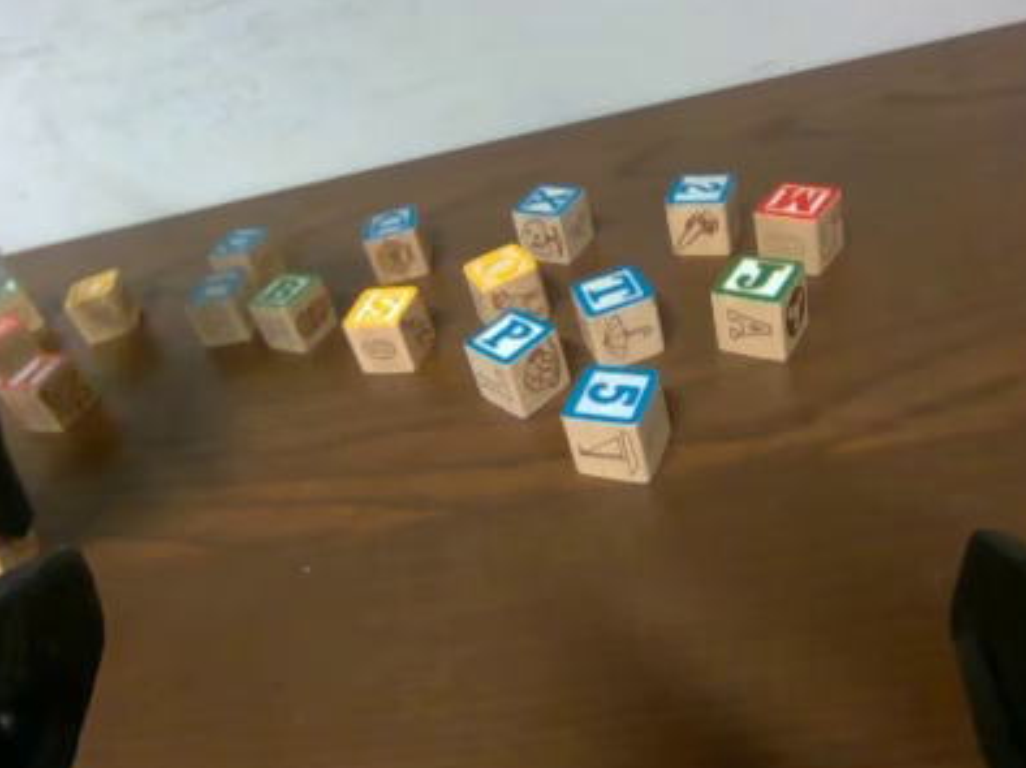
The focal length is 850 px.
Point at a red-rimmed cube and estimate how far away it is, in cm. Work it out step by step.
Position in the image: (798, 214)
Edges: (756, 229), (842, 229)
Apparent size = 842 − 756 = 86 px
True size ≈ 3.8 cm
Distance = focal length × true size ÷ apparent size = 850 × 3.8 ÷ 86 = 37.6 cm
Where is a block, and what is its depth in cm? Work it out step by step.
Position in the image: (613, 410)
Edges: (615, 368), (615, 477)
Apparent size = 477 − 368 = 109 px
True size ≈ 4.0 cm
Distance = focal length × true size ÷ apparent size = 850 × 4.0 ÷ 109 = 31.2 cm
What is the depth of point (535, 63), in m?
0.584
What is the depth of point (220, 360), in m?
0.462
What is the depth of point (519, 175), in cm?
55.7
